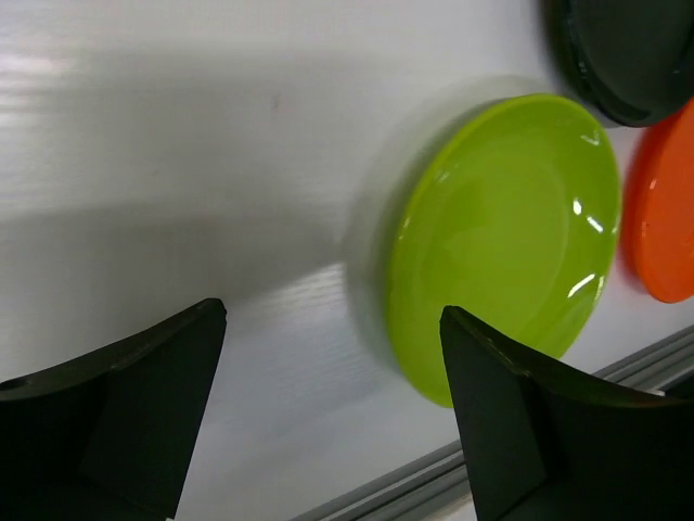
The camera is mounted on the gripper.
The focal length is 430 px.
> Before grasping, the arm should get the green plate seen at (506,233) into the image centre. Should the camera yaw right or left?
Right.
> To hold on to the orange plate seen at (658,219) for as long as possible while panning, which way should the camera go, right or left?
Right.
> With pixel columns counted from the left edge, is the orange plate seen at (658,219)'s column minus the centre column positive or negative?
Positive.
